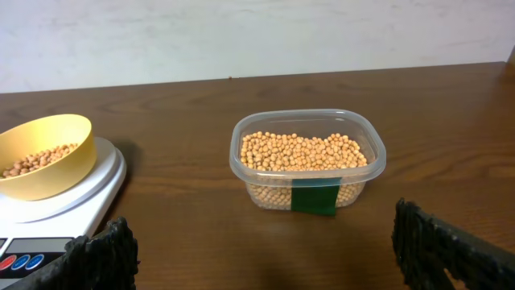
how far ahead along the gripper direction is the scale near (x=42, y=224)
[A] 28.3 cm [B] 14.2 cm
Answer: B
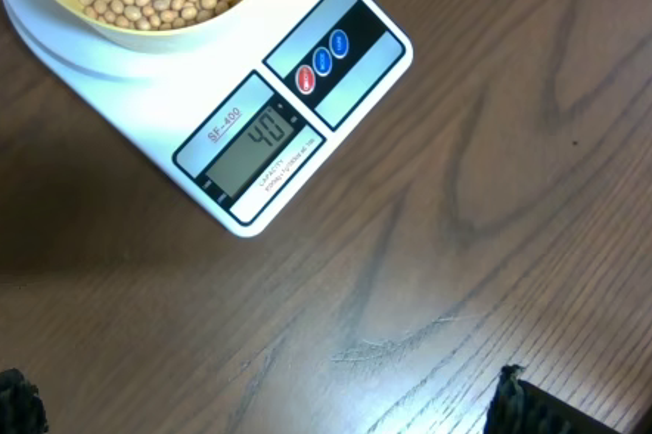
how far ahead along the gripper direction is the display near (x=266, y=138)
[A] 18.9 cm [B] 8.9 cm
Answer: A
